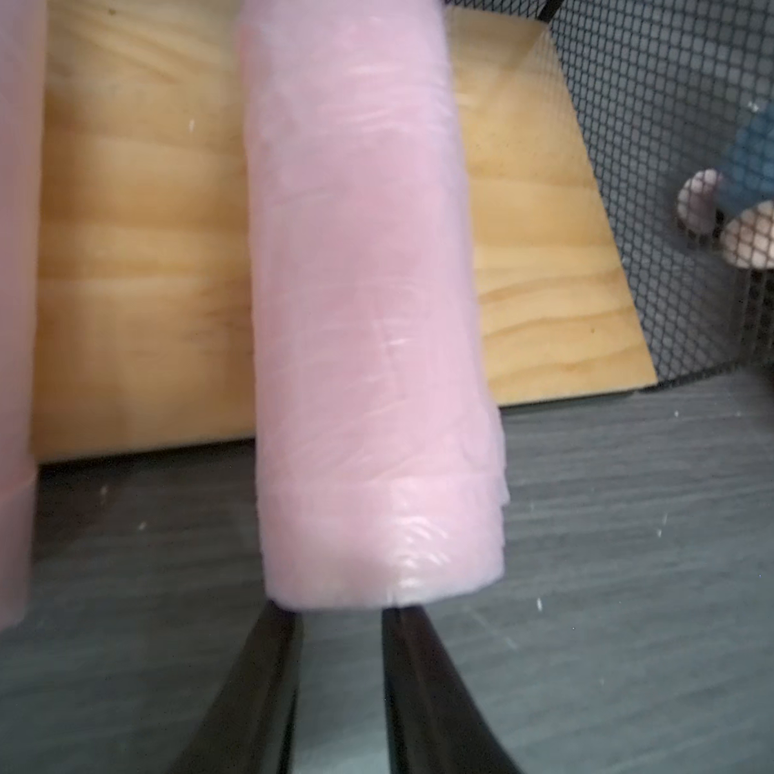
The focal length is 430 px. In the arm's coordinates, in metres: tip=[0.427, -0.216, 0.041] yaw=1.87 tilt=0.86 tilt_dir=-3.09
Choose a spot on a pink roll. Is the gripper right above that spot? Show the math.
Pink roll: pixel (367, 335)
Where the gripper would land: (313, 604)
Offset right in the picture ≈ -0.004 m
Offset up in the picture ≈ 0.048 m
Picture right, in the arm's axes = (cos(yaw), sin(yaw)) = (cos(1.87), sin(1.87)) = (-0.295, 0.956)
Picture up, in the arm's axes = (-sin(yaw), cos(yaw)) = (-0.956, -0.295)
Move = offset right × picture right + offset up × picture up = -0.004 × (-0.295, 0.956) + 0.048 × (-0.956, -0.295) = (-0.045, -0.018) m
Target = tip + move = (0.427, -0.216) + (-0.045, -0.018) = (0.382, -0.234) m
Distance to move = √((-0.045)² + (-0.018)²) = 0.048 m
Lined up (within 0.02 m)? 0.048 ≥ 0.02, so no
